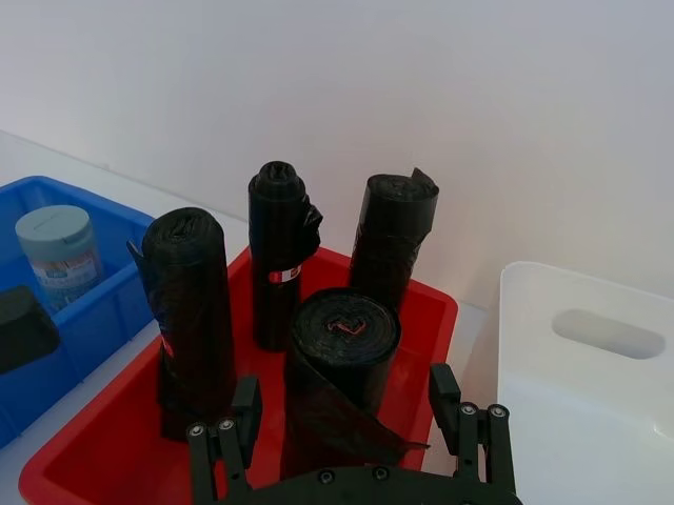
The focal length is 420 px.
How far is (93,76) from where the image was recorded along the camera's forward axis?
1.551 ft

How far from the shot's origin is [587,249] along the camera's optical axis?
0.357m

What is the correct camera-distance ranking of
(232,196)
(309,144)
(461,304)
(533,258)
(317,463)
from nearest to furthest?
(317,463)
(533,258)
(309,144)
(461,304)
(232,196)

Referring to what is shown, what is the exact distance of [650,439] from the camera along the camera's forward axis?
32.3 cm

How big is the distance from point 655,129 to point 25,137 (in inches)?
28.69

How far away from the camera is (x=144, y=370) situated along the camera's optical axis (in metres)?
0.248

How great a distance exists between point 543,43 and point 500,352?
0.220m

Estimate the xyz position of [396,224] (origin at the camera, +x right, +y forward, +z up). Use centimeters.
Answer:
(3.9, 26.4, 1.8)

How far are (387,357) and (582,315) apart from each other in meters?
0.225

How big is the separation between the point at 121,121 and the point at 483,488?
0.534 meters

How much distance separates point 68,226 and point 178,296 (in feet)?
0.585

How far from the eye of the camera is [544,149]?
32.7 centimetres

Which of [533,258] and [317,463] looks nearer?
[317,463]

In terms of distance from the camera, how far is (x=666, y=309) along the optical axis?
291 millimetres

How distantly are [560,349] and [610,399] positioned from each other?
2.39 inches

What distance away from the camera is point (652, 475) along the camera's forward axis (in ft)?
0.995

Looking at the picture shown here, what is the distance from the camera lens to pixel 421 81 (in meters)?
0.337

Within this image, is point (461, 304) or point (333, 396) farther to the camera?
point (461, 304)

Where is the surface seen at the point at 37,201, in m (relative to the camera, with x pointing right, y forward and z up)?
(-0.283, 0.391, 0.049)

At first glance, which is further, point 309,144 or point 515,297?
point 309,144

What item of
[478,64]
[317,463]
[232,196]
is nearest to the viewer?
[317,463]

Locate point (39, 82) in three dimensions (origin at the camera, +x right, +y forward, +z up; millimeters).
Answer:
(-368, 512, 213)

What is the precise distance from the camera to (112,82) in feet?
1.530
